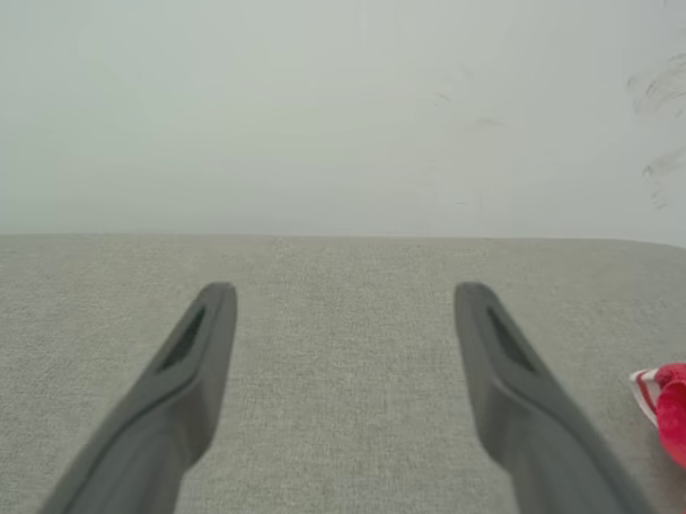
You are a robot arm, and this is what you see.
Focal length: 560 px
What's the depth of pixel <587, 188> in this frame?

approx. 25.5 inches

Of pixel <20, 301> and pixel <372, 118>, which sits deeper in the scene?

pixel <372, 118>

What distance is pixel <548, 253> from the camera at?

approx. 19.1 inches

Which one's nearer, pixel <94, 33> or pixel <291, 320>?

pixel <291, 320>

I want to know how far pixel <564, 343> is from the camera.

approx. 14.2 inches

